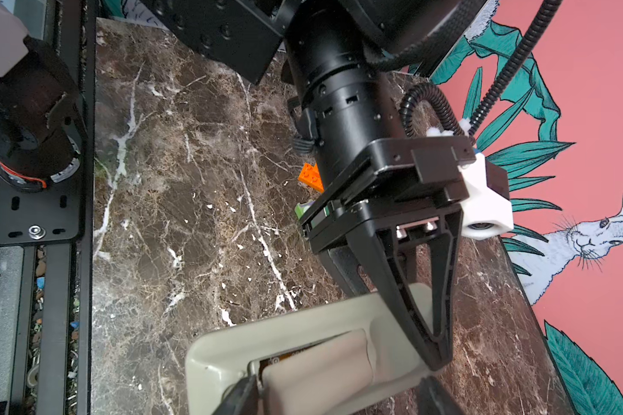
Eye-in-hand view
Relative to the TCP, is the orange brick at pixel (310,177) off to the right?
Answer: No.
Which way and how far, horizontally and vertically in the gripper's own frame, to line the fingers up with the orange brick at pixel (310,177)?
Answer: Move the gripper 3.9 cm left and 5.9 cm down.
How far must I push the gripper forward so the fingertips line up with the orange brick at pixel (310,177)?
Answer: I'd say 40.8 cm.
